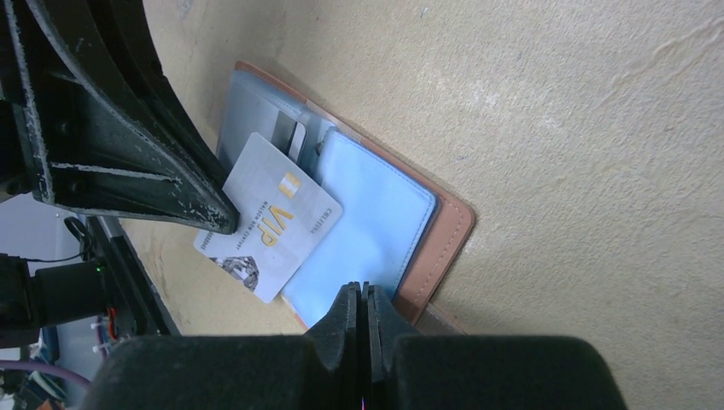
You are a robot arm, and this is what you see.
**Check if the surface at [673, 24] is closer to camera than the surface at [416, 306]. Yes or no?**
Yes

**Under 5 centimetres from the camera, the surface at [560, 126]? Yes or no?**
No

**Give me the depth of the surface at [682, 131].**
9.0 centimetres

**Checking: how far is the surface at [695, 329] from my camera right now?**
9.1 centimetres

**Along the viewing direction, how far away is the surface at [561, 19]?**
10.5 centimetres

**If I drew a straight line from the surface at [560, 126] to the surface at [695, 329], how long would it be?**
6.2 centimetres

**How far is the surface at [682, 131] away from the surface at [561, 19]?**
4.5 centimetres

